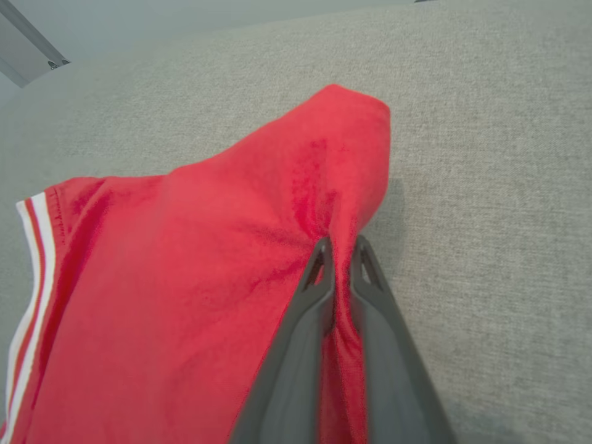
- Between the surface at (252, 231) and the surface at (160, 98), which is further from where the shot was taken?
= surface at (160, 98)
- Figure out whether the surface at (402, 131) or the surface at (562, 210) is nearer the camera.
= surface at (562, 210)
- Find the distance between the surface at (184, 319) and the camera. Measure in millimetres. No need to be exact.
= 130
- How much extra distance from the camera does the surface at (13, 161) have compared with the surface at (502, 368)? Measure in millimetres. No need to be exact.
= 224
